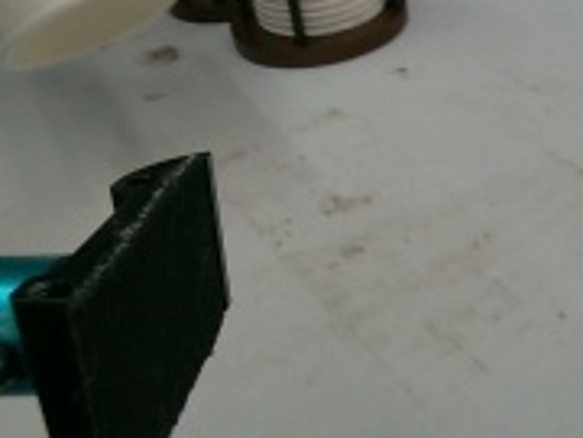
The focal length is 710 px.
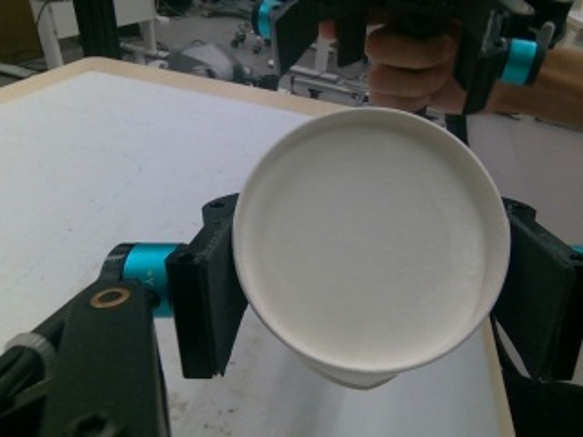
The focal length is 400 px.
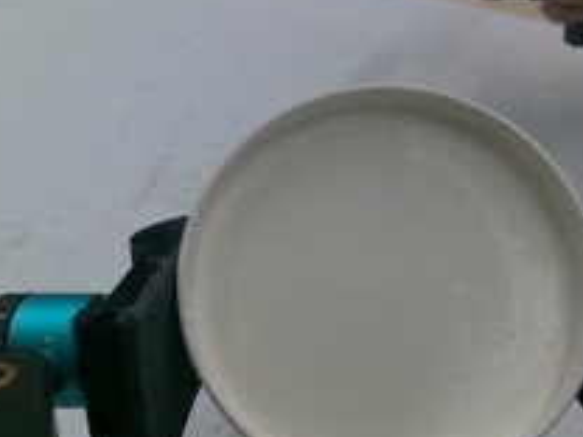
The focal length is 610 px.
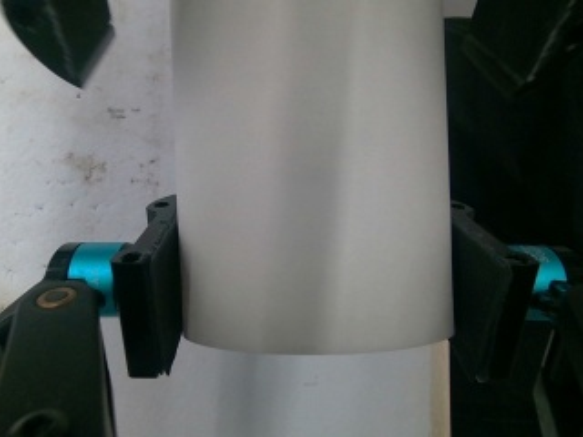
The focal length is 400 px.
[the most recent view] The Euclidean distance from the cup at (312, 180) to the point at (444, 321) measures 35 mm.
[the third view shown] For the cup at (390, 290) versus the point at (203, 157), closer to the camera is the cup at (390, 290).
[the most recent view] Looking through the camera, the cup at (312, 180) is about 60 mm away.
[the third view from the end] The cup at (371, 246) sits 82 mm from the camera.
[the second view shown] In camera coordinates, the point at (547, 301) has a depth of 73 mm.
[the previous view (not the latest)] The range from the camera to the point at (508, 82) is 452 mm.
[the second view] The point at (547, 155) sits 2047 mm from the camera.
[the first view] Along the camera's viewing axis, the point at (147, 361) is 83 mm out.
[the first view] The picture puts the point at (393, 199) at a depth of 286 mm.
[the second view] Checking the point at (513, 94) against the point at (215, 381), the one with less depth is the point at (215, 381).
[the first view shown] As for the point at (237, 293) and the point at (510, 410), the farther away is the point at (237, 293).
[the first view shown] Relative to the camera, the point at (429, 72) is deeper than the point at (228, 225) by 67 mm.
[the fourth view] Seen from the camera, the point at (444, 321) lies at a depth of 70 mm.
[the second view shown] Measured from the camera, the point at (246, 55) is 2775 mm away.
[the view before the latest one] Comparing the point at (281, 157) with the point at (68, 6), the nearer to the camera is the point at (281, 157).
